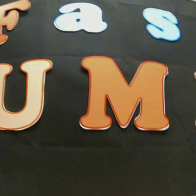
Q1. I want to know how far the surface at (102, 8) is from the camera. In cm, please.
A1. I'd say 71.2 cm.

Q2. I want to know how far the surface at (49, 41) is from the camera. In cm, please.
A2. I'd say 63.6 cm.

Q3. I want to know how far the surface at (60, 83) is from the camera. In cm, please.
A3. I'd say 61.4 cm.

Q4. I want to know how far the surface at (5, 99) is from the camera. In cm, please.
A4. I'd say 57.1 cm.

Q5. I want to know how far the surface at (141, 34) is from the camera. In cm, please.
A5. I'd say 71.3 cm.

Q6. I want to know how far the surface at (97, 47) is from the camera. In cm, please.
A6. I'd say 66.0 cm.

